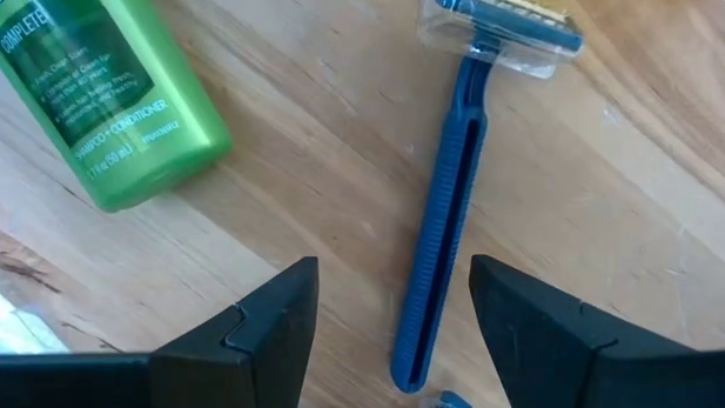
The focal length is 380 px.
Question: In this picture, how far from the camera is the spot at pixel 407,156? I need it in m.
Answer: The camera is 0.104 m from the spot at pixel 407,156.

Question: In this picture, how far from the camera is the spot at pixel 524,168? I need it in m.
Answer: The camera is 0.103 m from the spot at pixel 524,168.

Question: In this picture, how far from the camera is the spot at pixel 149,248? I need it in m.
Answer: The camera is 0.112 m from the spot at pixel 149,248.

